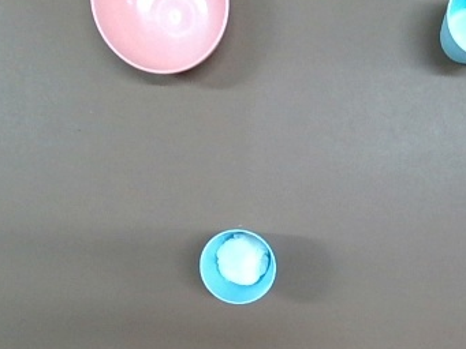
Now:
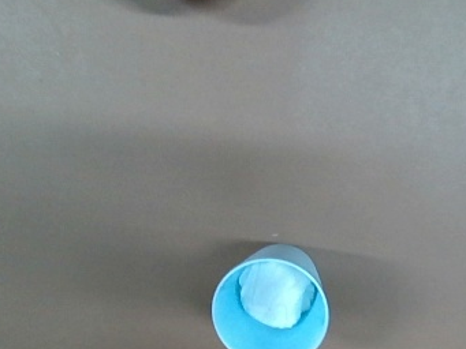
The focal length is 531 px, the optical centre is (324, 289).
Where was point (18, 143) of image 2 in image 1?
[61, 172]
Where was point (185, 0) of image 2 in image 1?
[175, 76]
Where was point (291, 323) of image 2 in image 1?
[254, 284]
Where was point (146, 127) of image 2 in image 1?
[150, 157]
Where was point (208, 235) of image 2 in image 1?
[194, 228]
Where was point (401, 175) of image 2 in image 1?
[321, 180]
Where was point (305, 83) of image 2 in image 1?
[255, 124]
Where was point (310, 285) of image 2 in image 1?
[266, 257]
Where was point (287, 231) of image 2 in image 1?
[248, 222]
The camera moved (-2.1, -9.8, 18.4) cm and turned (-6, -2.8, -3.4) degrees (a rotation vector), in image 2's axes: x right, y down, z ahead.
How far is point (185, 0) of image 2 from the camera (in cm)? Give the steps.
In image 1: (175, 76)
Lens distortion: small
Without the rotation = (175, 76) rotated by (6, 2.8, 3.4) degrees = (211, 3)
Shift in x = 211 - 185 = 26 px
Pixels from centre = 211 - 324 = -113 px
Depth = (focal length · move right - pixels from centre · move ahead) / shift = (531 · (-2.1) - (-113) · 18.4) / 26 = (-1115.1 - (-2079.2)) / 26 = 964.1 / 26 = 37.1 cm
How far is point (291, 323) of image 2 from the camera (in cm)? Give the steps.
In image 1: (254, 284)
Lens distortion: small
Without the rotation = (254, 284) rotated by (6, 2.8, 3.4) degrees = (282, 225)
Shift in y = 225 - 323 = -98 px
Pixels from centre = 225 - 289 = -64 px
Depth = (focal length · move down - pixels from centre · move ahead) / shift = (531 · (-9.8) - (-64) · 18.4) / (-98) = (-5203.8 - (-1177.6)) / (-98) = -4026.2 / (-98) = 41.1 cm
